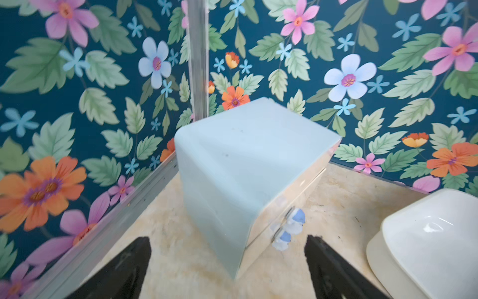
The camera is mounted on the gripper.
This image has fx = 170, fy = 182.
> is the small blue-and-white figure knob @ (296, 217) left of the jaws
no
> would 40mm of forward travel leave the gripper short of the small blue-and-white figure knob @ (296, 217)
yes
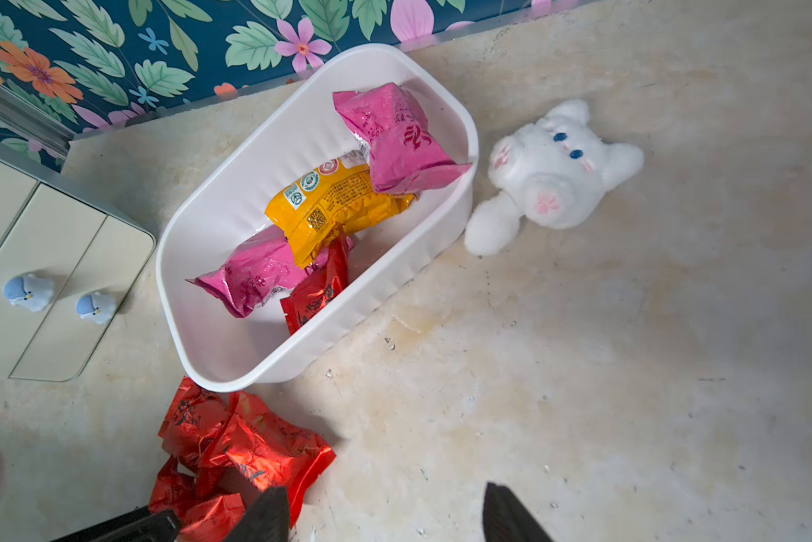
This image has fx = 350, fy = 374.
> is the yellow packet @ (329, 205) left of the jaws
yes
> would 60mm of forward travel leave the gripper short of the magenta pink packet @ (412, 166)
yes
